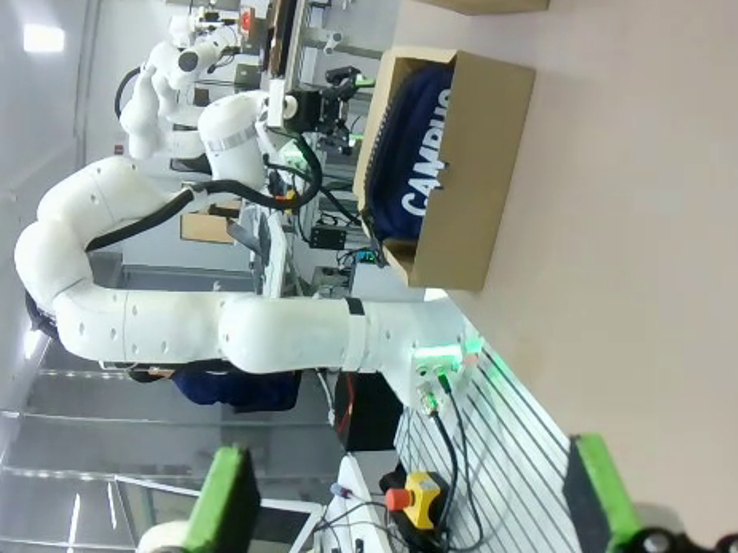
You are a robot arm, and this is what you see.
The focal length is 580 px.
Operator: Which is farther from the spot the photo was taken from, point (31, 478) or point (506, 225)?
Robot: point (31, 478)
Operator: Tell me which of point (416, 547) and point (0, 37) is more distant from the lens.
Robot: point (0, 37)
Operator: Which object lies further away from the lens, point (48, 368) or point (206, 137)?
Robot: point (48, 368)
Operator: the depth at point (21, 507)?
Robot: 2.64 meters
